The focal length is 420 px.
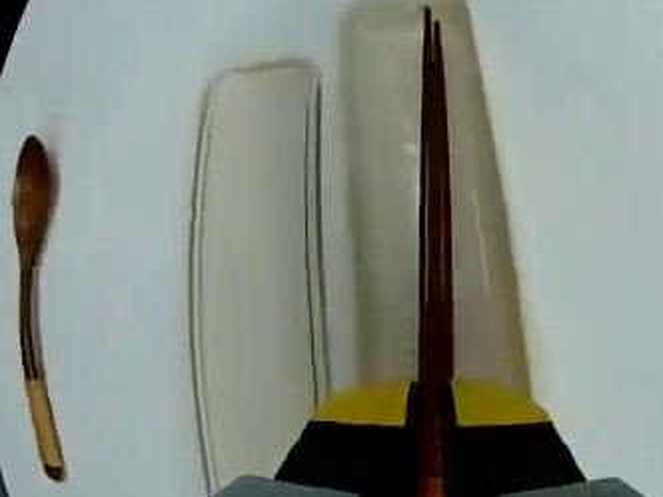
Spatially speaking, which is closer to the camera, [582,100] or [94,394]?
[582,100]

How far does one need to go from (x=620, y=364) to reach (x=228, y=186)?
16.3 centimetres

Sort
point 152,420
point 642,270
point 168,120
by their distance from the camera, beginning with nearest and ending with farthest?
point 642,270, point 152,420, point 168,120

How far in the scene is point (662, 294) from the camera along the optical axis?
11.8 cm

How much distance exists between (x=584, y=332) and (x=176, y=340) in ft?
0.50

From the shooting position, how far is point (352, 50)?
0.548 ft

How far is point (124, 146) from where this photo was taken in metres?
0.19

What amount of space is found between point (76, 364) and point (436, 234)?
0.18 m

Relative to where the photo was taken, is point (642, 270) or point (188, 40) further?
point (188, 40)

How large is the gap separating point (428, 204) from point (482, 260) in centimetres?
2.7

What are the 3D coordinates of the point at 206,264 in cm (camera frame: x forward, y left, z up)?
(16.4, 5.0, -0.7)

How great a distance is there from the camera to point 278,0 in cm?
18.6

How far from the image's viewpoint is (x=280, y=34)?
0.18 meters

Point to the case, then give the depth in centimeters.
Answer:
(380, 128), 15.5 centimeters

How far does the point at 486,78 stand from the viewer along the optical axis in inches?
5.93

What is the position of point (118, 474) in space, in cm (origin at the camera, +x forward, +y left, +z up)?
(16.0, 10.4, -10.7)

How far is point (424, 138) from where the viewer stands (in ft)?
0.49

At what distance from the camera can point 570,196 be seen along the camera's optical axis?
0.13 meters
